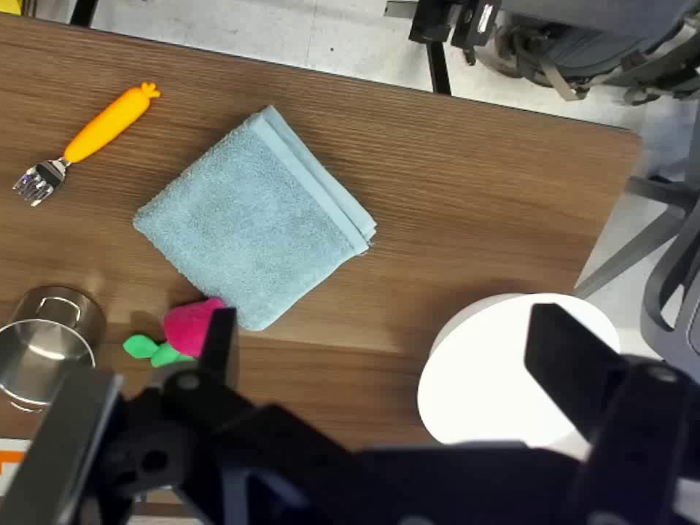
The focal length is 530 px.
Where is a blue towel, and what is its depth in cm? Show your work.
Position in the image: (254, 223)
Edge pixels: (191, 281), (324, 168)
Span in pixels = √((324 - 191)² + (281 - 168)²) = 175 px
Real span ≈ 16.8 cm
Distance = focal length · real span / span in pixels = 530 · 16.8 / 175 = 50.9 cm
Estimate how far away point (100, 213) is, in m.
0.497
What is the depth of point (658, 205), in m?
1.344
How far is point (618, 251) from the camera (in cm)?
127.6
